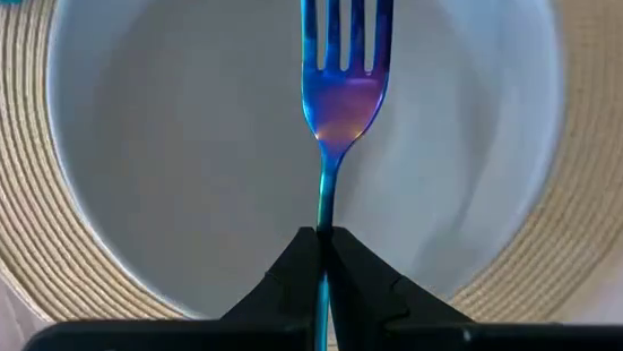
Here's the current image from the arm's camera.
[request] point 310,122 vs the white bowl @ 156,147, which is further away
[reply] The white bowl @ 156,147.
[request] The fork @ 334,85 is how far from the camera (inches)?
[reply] 4 in.
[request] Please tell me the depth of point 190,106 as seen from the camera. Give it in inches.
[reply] 7 in.
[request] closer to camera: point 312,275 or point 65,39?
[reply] Point 312,275.
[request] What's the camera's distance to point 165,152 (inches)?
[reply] 7 in.
